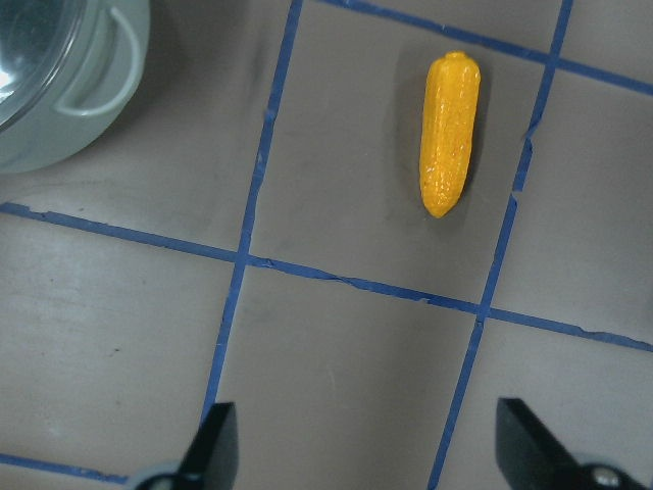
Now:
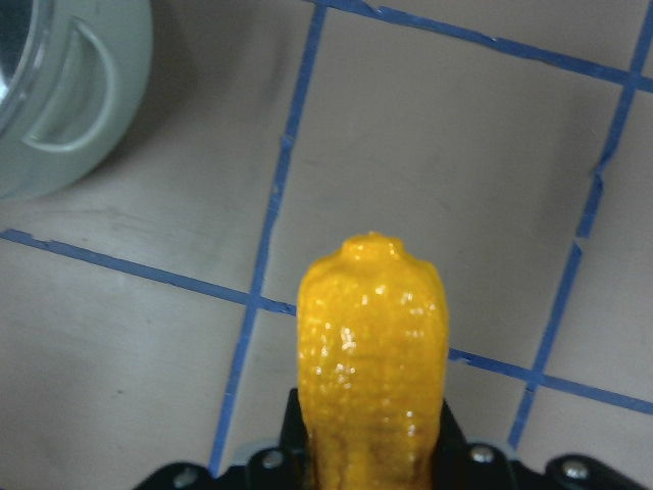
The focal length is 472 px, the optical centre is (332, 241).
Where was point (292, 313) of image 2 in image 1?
[276, 268]
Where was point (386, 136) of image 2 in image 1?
[355, 109]
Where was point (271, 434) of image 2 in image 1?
[260, 379]
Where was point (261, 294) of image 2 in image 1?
[248, 252]
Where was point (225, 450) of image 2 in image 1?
[217, 397]
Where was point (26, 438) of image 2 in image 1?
[25, 402]
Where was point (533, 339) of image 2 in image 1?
[481, 279]
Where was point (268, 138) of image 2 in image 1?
[252, 112]
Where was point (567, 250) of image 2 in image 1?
[506, 202]
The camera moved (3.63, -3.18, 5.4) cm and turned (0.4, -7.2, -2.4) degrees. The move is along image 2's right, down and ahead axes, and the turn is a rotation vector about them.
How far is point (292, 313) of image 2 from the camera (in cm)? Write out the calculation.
Match in image 1: (276, 268)
Lens distortion: small
Corrected for the turn = (276, 268) rotated by (-0.4, 7.2, 2.4) degrees = (334, 270)
Parallax in y = 270 - 313 = -43 px
Pixels from centre = 270 - 241 = 29 px
Depth = (focal length * move down - pixels from centre * move ahead) / parallax = (472 * (-3.18) - 29 * 5.4) / (-43) = (-1500.96 - 156.6) / (-43) = -1657.56 / (-43) = 38.5 cm
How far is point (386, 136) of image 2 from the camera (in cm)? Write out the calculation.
Match in image 1: (355, 109)
Lens distortion: small
Corrected for the turn = (355, 109) rotated by (-0.4, 7.2, 2.4) degrees = (421, 113)
Parallax in x = 421 - 386 = 35 px
Pixels from centre = 421 - 332 = 89 px
Depth = (focal length * move right - pixels from centre * move ahead) / parallax = (472 * 3.63 - 89 * 5.4) / 35 = (1713.36 - 480.6) / 35 = 1232.76 / 35 = 35.2 cm
